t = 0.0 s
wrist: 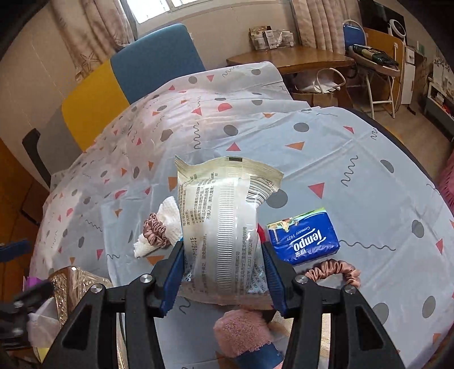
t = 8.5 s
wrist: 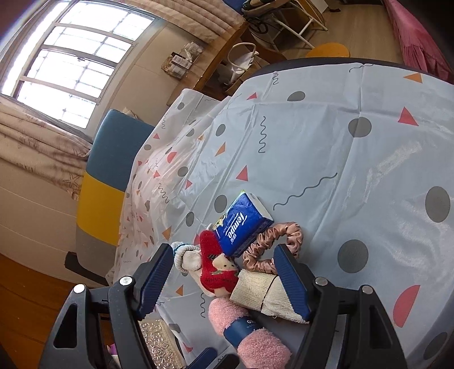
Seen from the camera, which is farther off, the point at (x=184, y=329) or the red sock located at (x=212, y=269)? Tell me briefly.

The point at (x=184, y=329) is deeper.

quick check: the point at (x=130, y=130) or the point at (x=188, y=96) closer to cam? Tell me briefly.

Pretty sure it's the point at (x=188, y=96).

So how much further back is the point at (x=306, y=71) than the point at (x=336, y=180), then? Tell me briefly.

The point at (x=306, y=71) is 5.9 centimeters farther back.

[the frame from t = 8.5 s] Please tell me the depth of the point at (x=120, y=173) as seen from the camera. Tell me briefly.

It's roughly 80.4 centimeters from the lens.

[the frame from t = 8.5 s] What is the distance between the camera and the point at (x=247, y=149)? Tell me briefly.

27.6 centimeters.

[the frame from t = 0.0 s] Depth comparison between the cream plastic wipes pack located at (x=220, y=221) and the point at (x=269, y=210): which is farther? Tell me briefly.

The point at (x=269, y=210), it's more distant.

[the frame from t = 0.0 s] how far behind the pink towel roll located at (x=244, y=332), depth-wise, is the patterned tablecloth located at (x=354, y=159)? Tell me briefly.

Around 9.6 centimeters deeper.

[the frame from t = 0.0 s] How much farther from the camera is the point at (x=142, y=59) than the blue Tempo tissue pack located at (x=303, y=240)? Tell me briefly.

That's about 36.1 centimeters.

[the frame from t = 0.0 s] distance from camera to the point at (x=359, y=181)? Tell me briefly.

Roughly 20.0 centimeters from the viewpoint.

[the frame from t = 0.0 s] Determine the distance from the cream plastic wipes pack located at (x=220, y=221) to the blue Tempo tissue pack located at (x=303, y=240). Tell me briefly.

My estimate is 11.6 centimeters.

